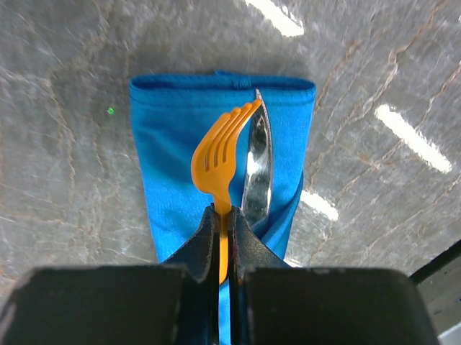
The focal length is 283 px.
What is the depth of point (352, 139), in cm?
17.6
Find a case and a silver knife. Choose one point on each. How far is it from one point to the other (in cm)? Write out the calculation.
Case: pixel (170, 157), depth ≈ 15.8 cm
Silver knife: pixel (258, 168), depth ≈ 16.2 cm
Offset across the image ≈ 5.0 cm
Depth offset = 16.2 - 15.8 = 0.4 cm
Distance = √(offset across the image² + depth offset²) = √(5.0² + 0.4²) = 5.0 cm
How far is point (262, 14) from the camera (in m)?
0.132
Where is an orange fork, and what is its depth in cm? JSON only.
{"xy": [217, 154], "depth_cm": 12.6}
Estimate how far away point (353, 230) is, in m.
0.222
